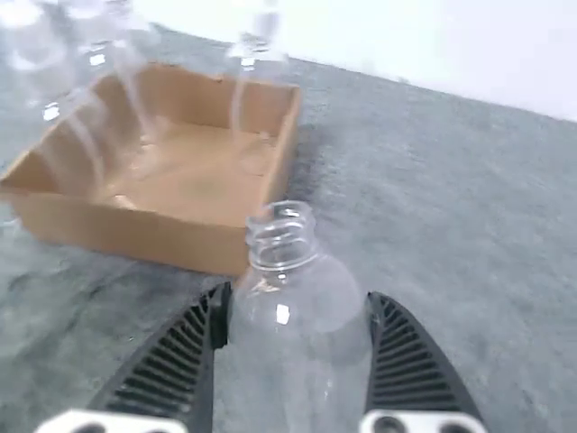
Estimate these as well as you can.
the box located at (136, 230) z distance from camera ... 9in
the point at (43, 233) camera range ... 10in
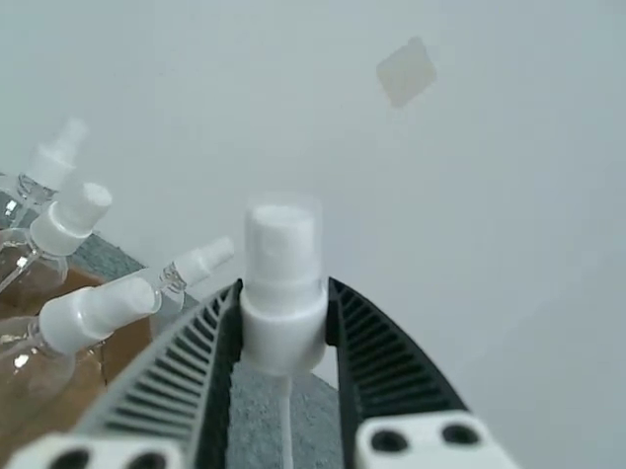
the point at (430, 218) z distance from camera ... 22in
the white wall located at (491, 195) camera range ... 23in
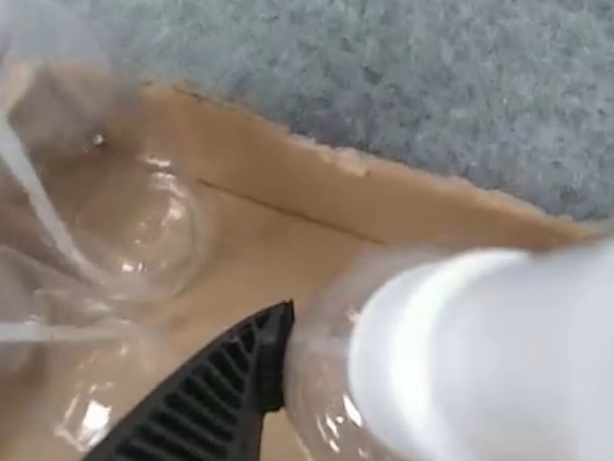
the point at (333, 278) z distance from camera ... 7in
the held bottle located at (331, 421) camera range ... 4in
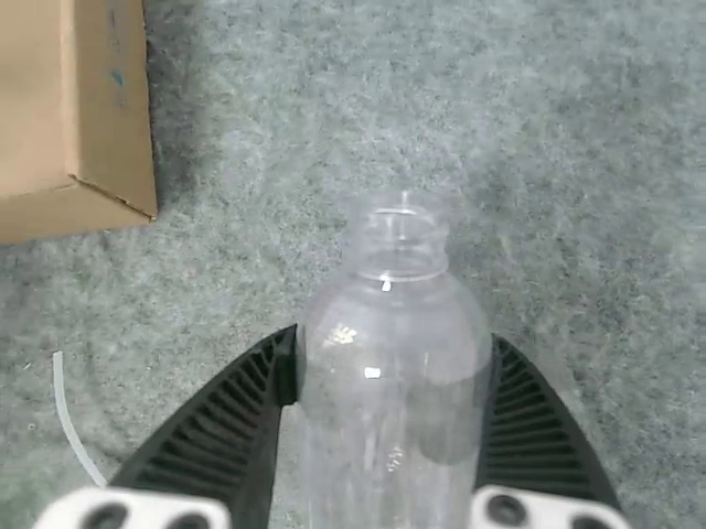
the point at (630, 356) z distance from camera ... 8in
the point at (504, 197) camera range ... 8in
